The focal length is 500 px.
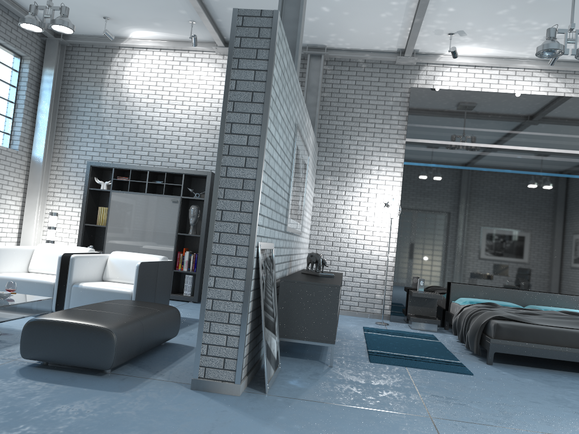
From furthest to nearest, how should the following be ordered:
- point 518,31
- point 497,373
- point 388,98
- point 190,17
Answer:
point 388,98
point 190,17
point 518,31
point 497,373

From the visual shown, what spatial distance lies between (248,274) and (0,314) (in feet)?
6.70

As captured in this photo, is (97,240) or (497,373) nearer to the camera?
(497,373)

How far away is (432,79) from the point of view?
300 inches

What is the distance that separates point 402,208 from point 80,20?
556 cm

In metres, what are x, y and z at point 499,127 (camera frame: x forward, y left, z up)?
(7.31, -3.06, 1.31)

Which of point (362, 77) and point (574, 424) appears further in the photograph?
point (362, 77)

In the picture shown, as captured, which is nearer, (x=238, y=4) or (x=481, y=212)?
(x=238, y=4)

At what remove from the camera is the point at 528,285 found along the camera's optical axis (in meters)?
7.12

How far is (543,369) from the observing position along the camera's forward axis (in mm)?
4935

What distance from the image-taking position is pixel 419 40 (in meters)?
7.04

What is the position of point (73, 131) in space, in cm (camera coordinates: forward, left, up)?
(824, 356, 141)

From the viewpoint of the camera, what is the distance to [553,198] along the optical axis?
7163 millimetres

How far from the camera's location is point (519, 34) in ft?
21.5

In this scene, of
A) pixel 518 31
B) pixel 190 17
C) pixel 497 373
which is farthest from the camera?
pixel 190 17

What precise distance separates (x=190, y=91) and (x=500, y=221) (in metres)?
5.14

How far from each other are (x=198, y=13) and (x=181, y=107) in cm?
180

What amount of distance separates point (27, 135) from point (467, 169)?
6816 millimetres

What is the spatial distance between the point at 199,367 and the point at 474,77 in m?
6.29

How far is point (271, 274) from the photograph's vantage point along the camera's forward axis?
3.77m

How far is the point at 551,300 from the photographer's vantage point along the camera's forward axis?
22.8 ft

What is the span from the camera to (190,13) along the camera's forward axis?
22.7 ft

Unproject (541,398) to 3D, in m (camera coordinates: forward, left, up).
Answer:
(3.84, -1.93, -1.39)
